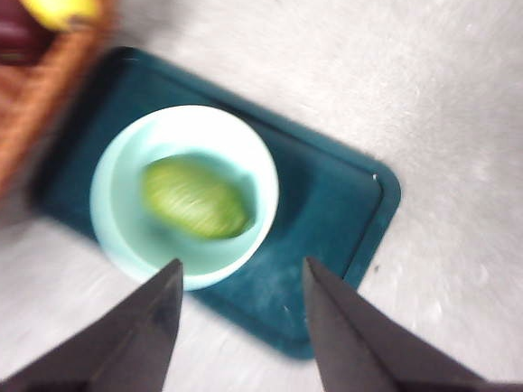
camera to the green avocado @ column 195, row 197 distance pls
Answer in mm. ~272 millimetres.
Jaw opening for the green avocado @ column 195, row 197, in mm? ~48 millimetres.
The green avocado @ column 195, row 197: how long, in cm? ~8.0 centimetres.
